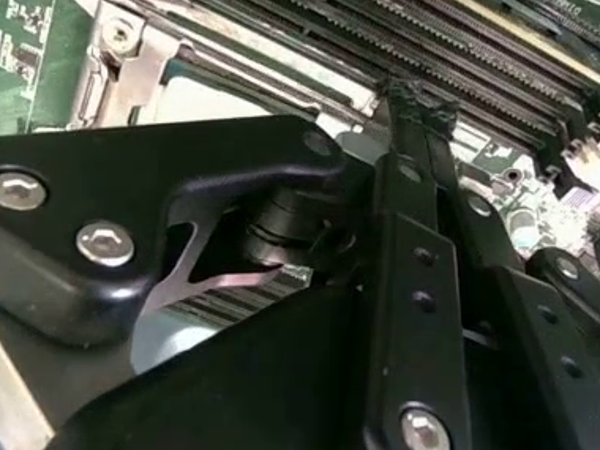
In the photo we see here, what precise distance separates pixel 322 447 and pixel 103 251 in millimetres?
33

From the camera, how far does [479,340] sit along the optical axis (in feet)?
0.298

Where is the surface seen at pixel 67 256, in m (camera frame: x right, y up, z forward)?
(-0.025, -0.003, 0.072)

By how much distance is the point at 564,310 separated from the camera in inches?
3.62

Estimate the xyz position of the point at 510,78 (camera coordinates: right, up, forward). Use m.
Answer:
(0.054, 0.037, 0.153)

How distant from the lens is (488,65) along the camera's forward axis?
0.152 metres

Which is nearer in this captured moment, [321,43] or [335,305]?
[335,305]

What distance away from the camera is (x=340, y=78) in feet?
0.528

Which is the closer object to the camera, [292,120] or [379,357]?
[379,357]

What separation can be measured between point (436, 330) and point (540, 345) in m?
0.015

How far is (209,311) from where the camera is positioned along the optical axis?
0.240 m

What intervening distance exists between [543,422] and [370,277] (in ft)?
0.092

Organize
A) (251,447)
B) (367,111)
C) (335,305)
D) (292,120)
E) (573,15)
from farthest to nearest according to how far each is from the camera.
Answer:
(367,111)
(573,15)
(292,120)
(335,305)
(251,447)

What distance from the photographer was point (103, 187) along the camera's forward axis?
3.25 inches

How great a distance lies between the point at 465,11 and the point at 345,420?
0.351 ft

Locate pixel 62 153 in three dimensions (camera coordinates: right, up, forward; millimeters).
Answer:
(-31, 9, 84)

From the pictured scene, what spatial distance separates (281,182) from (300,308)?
0.029m

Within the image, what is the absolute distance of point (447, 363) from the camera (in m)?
0.074

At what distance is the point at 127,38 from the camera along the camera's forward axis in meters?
0.158

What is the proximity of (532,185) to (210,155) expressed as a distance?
11.5 centimetres

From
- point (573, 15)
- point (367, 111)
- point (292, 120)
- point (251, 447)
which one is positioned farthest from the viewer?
point (367, 111)

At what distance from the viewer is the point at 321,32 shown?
151 mm

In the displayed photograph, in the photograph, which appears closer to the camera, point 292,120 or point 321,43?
point 292,120
